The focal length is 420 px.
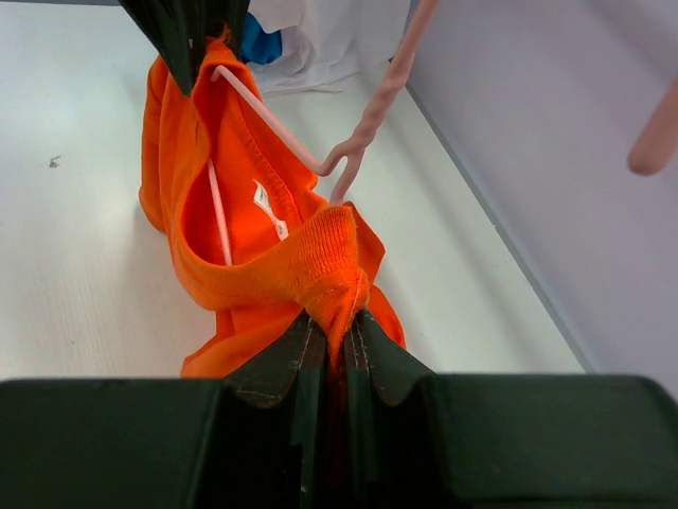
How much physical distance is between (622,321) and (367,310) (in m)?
0.57

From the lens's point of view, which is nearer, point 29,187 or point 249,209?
point 249,209

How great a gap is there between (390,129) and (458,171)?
0.13 meters

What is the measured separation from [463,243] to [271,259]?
0.53 meters

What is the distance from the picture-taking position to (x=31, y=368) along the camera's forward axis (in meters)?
0.37

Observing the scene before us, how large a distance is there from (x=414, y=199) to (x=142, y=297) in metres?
0.40

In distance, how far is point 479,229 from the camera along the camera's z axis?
64.3 centimetres

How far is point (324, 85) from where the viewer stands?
26.76 inches

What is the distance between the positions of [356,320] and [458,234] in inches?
21.17

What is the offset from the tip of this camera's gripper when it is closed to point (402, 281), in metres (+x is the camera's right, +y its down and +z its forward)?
(0.087, 0.017, 0.400)

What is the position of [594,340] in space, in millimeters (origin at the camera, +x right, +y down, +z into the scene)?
(373, 126, 593)

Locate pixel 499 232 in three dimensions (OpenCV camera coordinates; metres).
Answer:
(0.262, -0.032, 0.663)

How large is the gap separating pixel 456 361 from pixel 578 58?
41.4 centimetres

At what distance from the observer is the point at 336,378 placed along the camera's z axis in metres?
0.10

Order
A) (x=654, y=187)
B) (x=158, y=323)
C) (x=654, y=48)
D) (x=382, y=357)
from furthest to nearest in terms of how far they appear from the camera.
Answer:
(x=654, y=187), (x=654, y=48), (x=158, y=323), (x=382, y=357)

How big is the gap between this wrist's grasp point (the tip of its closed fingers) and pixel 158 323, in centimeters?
33.6

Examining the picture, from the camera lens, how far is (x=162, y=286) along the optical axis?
44.6cm

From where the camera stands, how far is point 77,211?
456mm

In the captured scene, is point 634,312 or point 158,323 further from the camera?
point 634,312

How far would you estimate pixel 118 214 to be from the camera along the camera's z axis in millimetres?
469

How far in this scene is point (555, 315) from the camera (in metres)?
0.62

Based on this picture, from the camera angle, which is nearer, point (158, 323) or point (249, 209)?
point (249, 209)

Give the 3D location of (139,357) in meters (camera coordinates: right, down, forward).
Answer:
(-0.192, 0.103, 0.406)

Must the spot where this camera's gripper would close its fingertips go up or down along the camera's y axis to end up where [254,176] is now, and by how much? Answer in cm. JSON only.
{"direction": "up", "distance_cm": 6.2}

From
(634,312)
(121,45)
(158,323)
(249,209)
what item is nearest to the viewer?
(249,209)

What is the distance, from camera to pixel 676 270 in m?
0.49

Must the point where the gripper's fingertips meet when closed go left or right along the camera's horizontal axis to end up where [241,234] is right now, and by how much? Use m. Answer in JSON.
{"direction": "left", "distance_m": 0.051}
